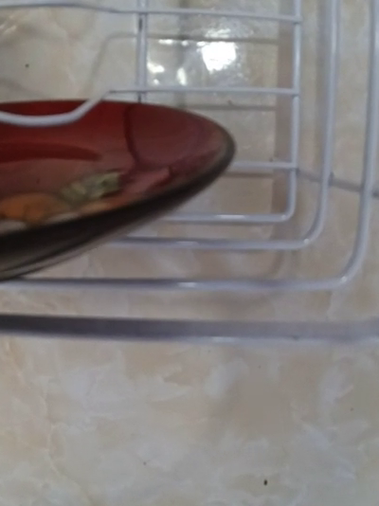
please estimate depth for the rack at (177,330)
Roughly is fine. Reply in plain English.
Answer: The distance from the camera to the rack at (177,330) is 230 mm.
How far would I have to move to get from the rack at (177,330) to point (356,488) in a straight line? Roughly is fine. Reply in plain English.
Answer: Between the rack at (177,330) and point (356,488), the distance is 147 mm.
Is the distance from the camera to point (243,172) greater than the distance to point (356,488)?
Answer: no
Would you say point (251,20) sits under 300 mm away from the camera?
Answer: yes
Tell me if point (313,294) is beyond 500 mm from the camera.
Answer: no
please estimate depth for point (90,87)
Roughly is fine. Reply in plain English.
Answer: Point (90,87) has a depth from the camera of 204 mm.
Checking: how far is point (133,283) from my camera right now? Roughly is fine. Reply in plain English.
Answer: The range from the camera to point (133,283) is 225 mm.
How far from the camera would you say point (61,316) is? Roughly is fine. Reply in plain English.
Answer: The estimated depth of point (61,316) from the camera is 226 mm.
